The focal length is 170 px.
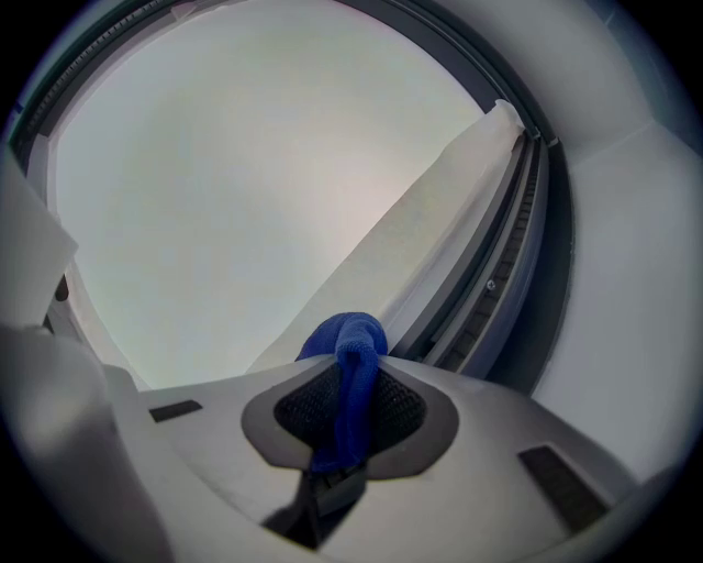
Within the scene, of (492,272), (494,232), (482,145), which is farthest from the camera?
(482,145)

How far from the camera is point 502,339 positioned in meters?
0.076

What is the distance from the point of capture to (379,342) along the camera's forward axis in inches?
4.26

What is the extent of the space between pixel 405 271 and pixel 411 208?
2.21 inches

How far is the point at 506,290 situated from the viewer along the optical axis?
0.085m

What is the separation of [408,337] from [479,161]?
0.239m

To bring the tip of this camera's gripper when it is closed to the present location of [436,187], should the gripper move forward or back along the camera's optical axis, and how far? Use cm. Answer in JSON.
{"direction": "forward", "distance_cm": 3.8}

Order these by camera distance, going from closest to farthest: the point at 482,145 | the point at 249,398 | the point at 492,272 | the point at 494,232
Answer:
the point at 249,398 → the point at 492,272 → the point at 494,232 → the point at 482,145

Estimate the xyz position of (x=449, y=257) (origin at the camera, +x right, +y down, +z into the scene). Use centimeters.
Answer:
(8.1, -1.6, 12.8)

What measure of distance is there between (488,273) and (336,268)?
0.369 ft

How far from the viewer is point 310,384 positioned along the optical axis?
0.070 metres

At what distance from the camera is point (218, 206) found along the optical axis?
9.7 centimetres

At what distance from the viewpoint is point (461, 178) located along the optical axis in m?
0.153

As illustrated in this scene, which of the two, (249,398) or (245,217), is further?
(245,217)

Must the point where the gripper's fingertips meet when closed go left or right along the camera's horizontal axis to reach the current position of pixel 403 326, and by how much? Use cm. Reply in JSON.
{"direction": "right", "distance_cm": 4.3}

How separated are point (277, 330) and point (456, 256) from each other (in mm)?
154

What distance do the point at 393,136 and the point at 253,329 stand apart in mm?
213

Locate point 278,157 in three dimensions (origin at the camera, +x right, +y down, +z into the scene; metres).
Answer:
(-0.059, -0.093, 0.107)

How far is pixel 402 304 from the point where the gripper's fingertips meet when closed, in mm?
57

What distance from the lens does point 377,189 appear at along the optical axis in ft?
0.421

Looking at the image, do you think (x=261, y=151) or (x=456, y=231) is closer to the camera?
(x=261, y=151)

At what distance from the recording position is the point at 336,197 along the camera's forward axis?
0.121 meters

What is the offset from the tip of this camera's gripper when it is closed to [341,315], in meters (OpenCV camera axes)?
(-0.002, -0.025, 0.012)

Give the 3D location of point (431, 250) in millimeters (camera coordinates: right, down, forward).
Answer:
(66, -23, 134)

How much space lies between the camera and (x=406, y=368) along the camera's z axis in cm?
8.1

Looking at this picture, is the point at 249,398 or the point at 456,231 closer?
the point at 249,398

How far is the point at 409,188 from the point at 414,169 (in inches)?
1.02
